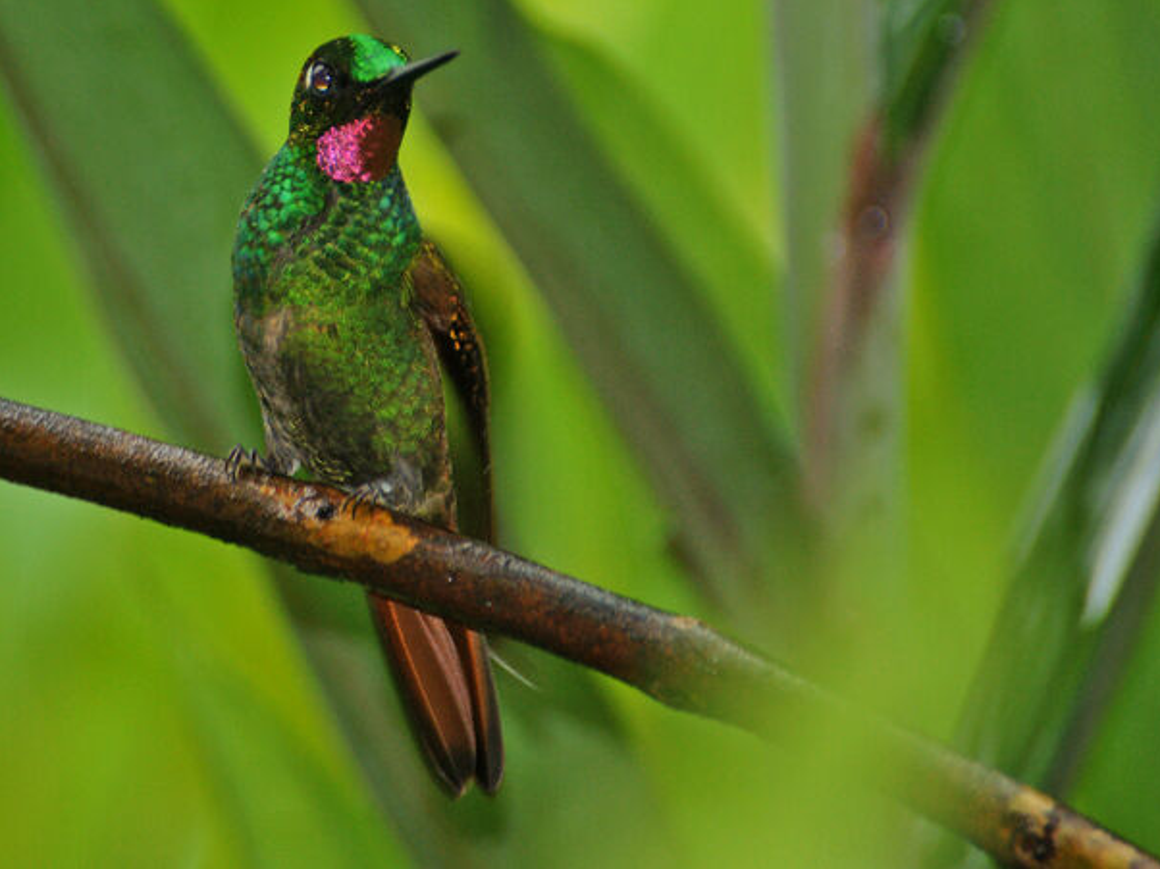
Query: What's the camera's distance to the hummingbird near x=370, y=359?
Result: 0.313 m
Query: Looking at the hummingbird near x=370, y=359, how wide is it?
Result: 0.028 m
